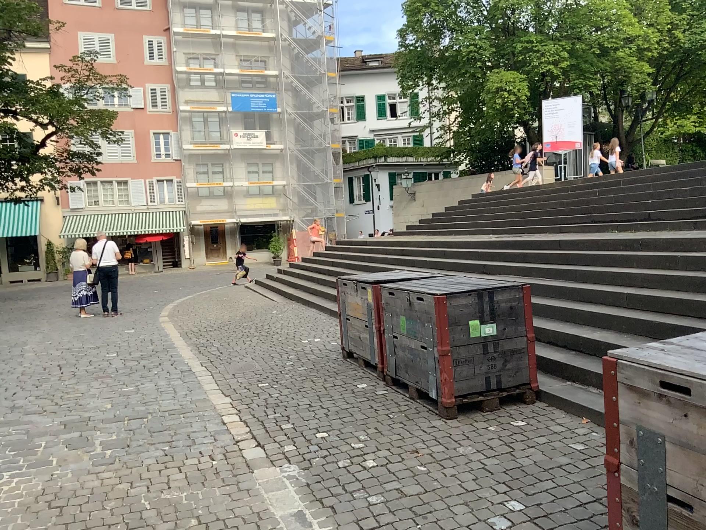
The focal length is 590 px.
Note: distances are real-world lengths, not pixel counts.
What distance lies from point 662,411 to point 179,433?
3.47 meters

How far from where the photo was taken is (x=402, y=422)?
4.36 meters

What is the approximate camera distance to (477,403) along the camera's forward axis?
14.8 feet

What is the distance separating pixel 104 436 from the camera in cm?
441

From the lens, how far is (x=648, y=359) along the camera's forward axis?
6.90 feet

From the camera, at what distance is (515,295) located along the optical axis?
452cm

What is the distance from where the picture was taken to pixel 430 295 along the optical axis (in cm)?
447

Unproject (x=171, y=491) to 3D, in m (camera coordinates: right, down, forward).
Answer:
(-1.02, 1.31, 3.41)

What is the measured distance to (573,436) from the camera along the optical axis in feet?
12.5

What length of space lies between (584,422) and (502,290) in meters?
1.10

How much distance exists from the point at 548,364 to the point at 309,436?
2.15m

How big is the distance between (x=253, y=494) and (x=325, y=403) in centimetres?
166

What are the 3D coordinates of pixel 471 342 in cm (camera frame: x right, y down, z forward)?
(94, 58, 442)

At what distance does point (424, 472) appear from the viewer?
3.46 m

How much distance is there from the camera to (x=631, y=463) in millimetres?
2203

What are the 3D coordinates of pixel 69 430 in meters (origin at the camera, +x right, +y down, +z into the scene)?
(-2.16, 1.28, 4.56)
